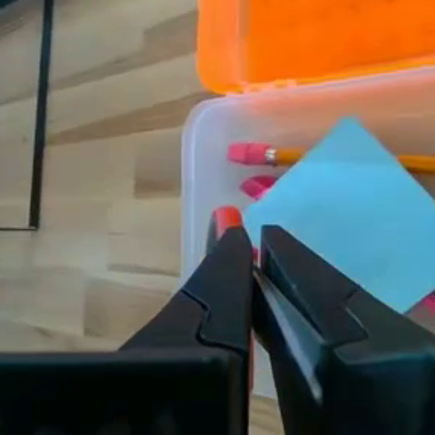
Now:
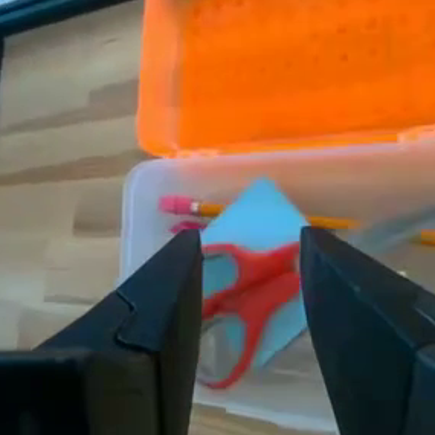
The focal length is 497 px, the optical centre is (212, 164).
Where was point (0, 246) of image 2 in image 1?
[62, 210]
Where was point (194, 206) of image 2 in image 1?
[270, 154]
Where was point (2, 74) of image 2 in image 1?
[53, 21]
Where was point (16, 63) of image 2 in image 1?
[67, 8]
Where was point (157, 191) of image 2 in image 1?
[225, 137]
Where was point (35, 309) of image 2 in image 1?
[100, 277]
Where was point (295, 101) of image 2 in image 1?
[399, 12]
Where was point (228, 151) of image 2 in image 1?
[312, 86]
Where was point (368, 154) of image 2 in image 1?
out of view
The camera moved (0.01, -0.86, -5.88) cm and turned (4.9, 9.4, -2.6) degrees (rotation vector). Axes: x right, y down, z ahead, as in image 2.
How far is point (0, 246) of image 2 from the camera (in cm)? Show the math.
In image 1: (62, 210)
Lens distortion: small
With the camera's turn undone = (62, 210) rotated by (-4.9, -9.4, 2.6) degrees = (-38, 249)
Parallax in x = -38 − 0 = -38 px
Pixels from centre = -38 − 212 = -250 px
Depth = (focal length × move right − pixels from centre × move ahead) ÷ parallax = (497 × 0.01 − (-250) × (-5.88)) ÷ (-38) = (4.97 − 1470) ÷ (-38) = -1465.03 ÷ (-38) = 38.6 cm
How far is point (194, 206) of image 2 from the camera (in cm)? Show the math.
In image 1: (270, 154)
Lens distortion: small
With the camera's turn undone = (270, 154) rotated by (-4.9, -9.4, 2.6) degrees = (188, 197)
Parallax in y = 197 − 206 = -9 px, too small to triangulate
Estimated depth ≈ 30.8 cm
